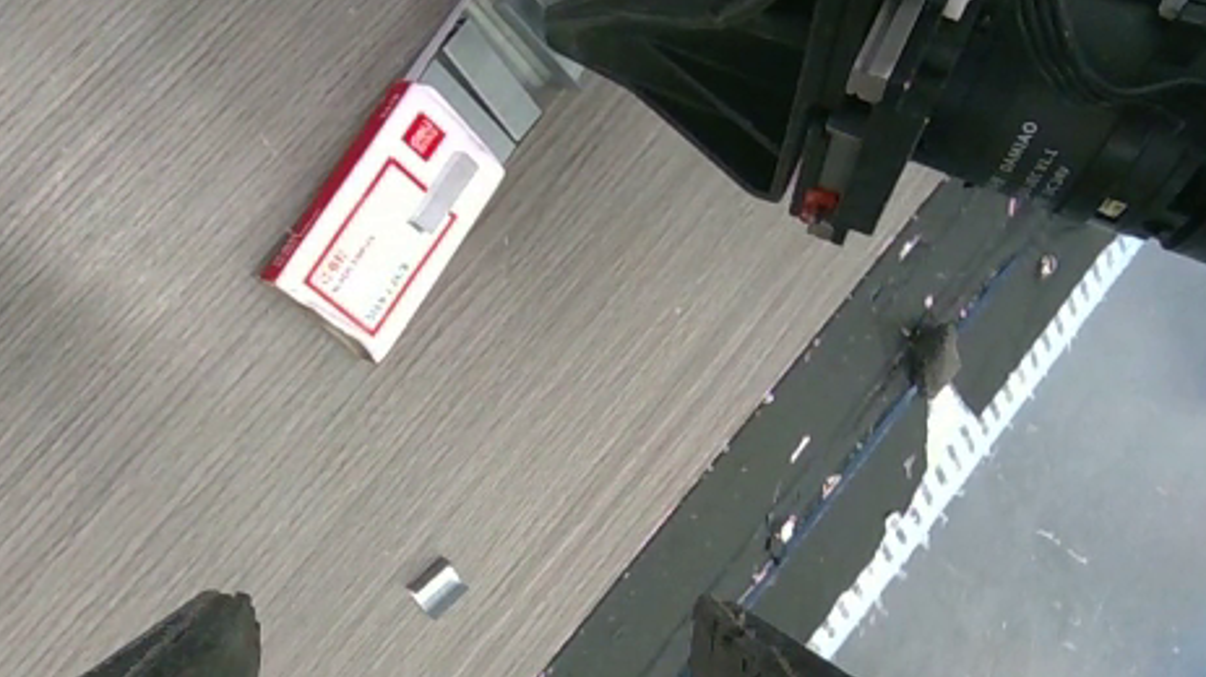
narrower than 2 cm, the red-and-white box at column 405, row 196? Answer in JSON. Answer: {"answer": false}
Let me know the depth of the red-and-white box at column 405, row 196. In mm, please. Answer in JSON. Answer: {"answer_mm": 283}
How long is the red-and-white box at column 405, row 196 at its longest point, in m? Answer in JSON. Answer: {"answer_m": 0.068}
